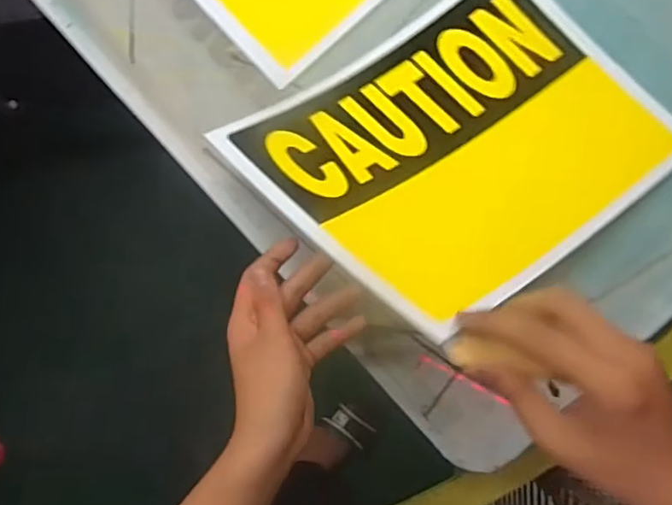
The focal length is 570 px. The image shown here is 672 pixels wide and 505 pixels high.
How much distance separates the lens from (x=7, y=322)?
5.534 ft

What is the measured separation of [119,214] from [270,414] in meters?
1.595

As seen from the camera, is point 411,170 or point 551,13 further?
point 551,13

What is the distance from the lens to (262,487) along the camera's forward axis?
0.378m

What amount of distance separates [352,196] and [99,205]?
155.6 centimetres

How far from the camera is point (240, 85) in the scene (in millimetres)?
555

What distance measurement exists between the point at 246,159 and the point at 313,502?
96.2cm

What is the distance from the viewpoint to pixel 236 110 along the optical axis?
1.814 feet

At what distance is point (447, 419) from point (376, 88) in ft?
0.993

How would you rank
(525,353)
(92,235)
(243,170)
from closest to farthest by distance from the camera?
(525,353) < (243,170) < (92,235)

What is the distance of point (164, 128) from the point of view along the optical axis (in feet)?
1.769

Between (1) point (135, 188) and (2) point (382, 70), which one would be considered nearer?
(2) point (382, 70)

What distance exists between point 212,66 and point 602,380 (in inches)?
16.93

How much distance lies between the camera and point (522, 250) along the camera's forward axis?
1.539 feet

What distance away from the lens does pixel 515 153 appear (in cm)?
51.7

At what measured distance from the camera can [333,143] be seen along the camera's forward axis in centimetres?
48.2

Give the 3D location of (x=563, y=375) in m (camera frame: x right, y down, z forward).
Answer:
(0.122, 0.068, 0.330)

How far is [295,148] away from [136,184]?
1.521 m

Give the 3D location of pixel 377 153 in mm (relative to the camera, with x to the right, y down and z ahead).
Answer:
(32, -83, 489)

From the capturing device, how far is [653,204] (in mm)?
540

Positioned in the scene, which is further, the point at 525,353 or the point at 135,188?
the point at 135,188

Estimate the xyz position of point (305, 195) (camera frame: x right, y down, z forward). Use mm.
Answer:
(-26, -44, 440)

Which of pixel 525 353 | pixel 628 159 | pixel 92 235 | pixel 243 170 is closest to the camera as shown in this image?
pixel 525 353
